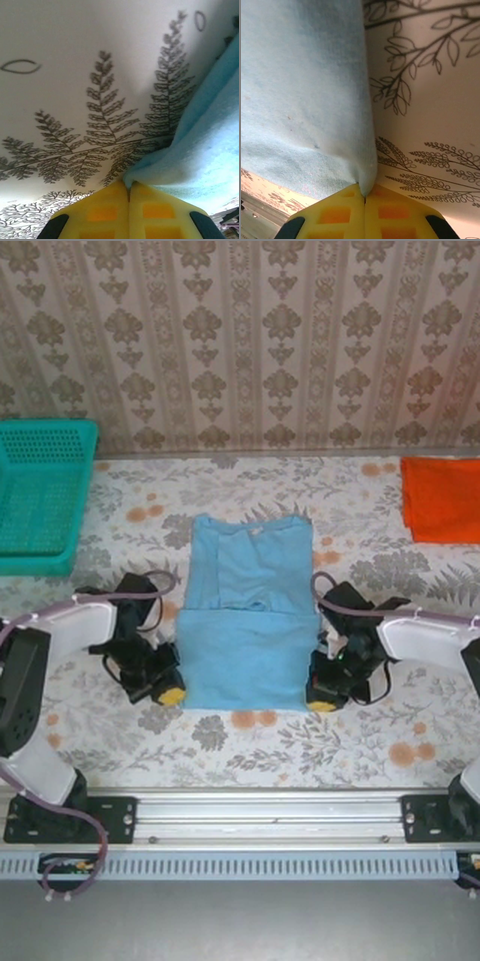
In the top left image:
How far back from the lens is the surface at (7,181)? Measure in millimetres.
64 mm.
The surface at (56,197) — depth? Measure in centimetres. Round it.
8 cm.
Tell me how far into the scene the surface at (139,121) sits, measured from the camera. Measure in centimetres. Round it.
6 cm.
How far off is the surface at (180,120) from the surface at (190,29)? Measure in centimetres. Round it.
3 cm.
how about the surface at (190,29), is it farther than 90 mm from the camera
No.
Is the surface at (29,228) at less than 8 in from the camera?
Yes.
